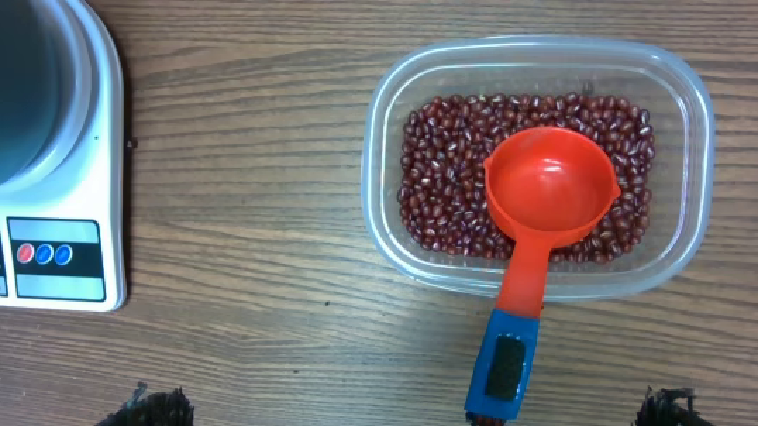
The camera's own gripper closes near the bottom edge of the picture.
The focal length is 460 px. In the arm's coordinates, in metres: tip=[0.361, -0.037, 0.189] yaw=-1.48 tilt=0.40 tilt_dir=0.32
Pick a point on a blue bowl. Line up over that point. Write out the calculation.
Blue bowl: pixel (14, 93)
Going straight down, the gripper lands at: (448, 294)
Error right in the image ≈ -0.219 m
Error up in the image ≈ 0.109 m
Image right, in the arm's axes = (cos(yaw), sin(yaw)) = (cos(-1.48), sin(-1.48)) = (0.091, -0.996)
Image up, in the arm's axes = (-sin(yaw), cos(yaw)) = (0.996, 0.091)
Move = error right × image right + error up × image up = -0.219 × (0.091, -0.996) + 0.109 × (0.996, 0.091) = (0.089, 0.228) m
New position = tip + move = (0.361, -0.037) + (0.089, 0.228) = (0.450, 0.191) m
Distance to move = √(0.089² + 0.228²) = 0.245 m
Lined up before moving (within 0.02 m)? 0.245 ≥ 0.02, so no
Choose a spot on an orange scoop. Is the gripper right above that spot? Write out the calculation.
Orange scoop: pixel (553, 191)
Going straight down, the gripper lands at: (448, 294)
Error right in the image ≈ 0.058 m
Error up in the image ≈ 0.062 m
Image right, in the arm's axes = (cos(yaw), sin(yaw)) = (cos(-1.48), sin(-1.48)) = (0.091, -0.996)
Image up, in the arm's axes = (-sin(yaw), cos(yaw)) = (0.996, 0.091)
Move = error right × image right + error up × image up = 0.058 × (0.091, -0.996) + 0.062 × (0.996, 0.091) = (0.067, -0.052) m
New position = tip + move = (0.361, -0.037) + (0.067, -0.052) = (0.428, -0.089) m
Distance to move = √(0.067² + (-0.052)²) = 0.085 m
Lined up (within 0.02 m)? 0.085 ≥ 0.02, so no
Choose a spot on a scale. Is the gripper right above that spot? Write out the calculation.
Scale: pixel (45, 220)
Going straight down, the gripper lands at: (448, 294)
Error right in the image ≈ -0.265 m
Error up in the image ≈ 0.046 m
Image right, in the arm's axes = (cos(yaw), sin(yaw)) = (cos(-1.48), sin(-1.48)) = (0.091, -0.996)
Image up, in the arm's axes = (-sin(yaw), cos(yaw)) = (0.996, 0.091)
Move = error right × image right + error up × image up = -0.265 × (0.091, -0.996) + 0.046 × (0.996, 0.091) = (0.022, 0.268) m
New position = tip + move = (0.361, -0.037) + (0.022, 0.268) = (0.383, 0.231) m
Distance to move = √(0.022² + 0.268²) = 0.269 m
Lined up (within 0.02 m)? 0.269 ≥ 0.02, so no
